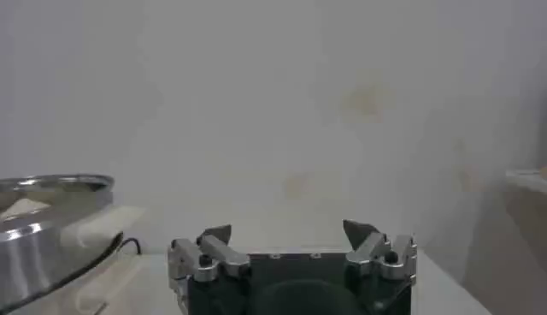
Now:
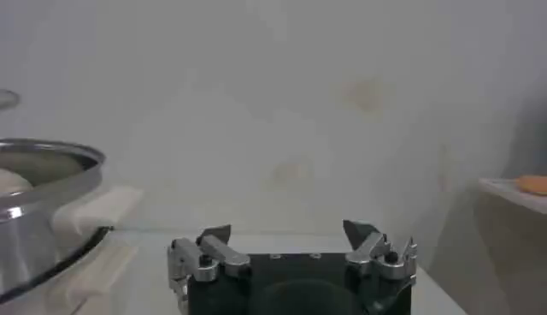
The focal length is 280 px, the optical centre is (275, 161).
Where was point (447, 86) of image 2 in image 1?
[451, 81]
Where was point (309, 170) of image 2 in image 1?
[319, 180]
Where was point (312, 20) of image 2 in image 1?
[303, 37]
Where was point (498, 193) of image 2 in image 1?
[524, 186]
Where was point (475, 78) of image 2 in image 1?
[481, 68]
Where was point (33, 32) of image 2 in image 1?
[66, 85]
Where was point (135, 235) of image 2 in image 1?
[160, 256]
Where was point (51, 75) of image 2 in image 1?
[81, 118]
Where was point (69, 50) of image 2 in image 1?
[94, 94]
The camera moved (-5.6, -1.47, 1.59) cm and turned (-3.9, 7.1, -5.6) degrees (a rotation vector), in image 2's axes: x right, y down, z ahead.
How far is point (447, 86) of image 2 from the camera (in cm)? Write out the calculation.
Match in image 1: (451, 81)
Lens distortion: small
Without the rotation = (451, 81) rotated by (3.9, -7.1, 5.6) degrees = (416, 81)
Disparity in x = 416 - 447 = -31 px
Pixels from centre = 416 - 275 = 141 px
Depth = (focal length * move right - pixels from centre * move ahead) / disparity = (280 * (-5.6) - 141 * 1.59) / (-31) = (-1568 - 224.19) / (-31) = -1792.19 / (-31) = 57.8 cm
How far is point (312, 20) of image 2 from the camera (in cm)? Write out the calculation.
Match in image 1: (303, 37)
Lens distortion: small
Without the rotation = (303, 37) rotated by (3.9, -7.1, 5.6) degrees = (282, 16)
Disparity in x = 282 - 312 = -30 px
Pixels from centre = 282 - 275 = 7 px
Depth = (focal length * move right - pixels from centre * move ahead) / disparity = (280 * (-5.6) - 7 * 1.59) / (-30) = (-1568 - 11.13) / (-30) = -1579.13 / (-30) = 52.6 cm
